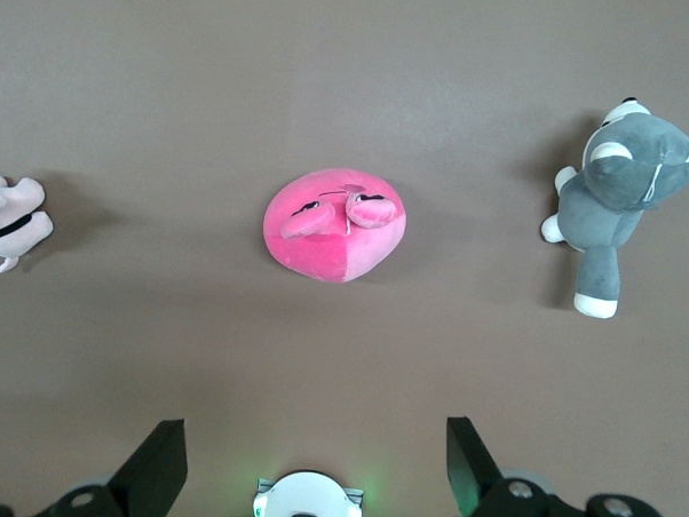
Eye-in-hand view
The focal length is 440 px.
What's the distance to the point at (x=559, y=466) from the camera position, in mm? Number only.
749
I want to know how far the point at (x=578, y=295) is from the camera. Give it in mm. Number only.
609
Estimate how far from the lens the point at (x=507, y=419) is. Give it in mm. Number only.
734
I need to know which of the point at (x=37, y=509) and the point at (x=525, y=21) is farther from the camera.
point at (x=37, y=509)
What's the camera depth reading for the point at (x=90, y=227), in mm? Number only.
683
Estimate how far from the lens the point at (x=559, y=223) is. Give it in mm. Number only.
629
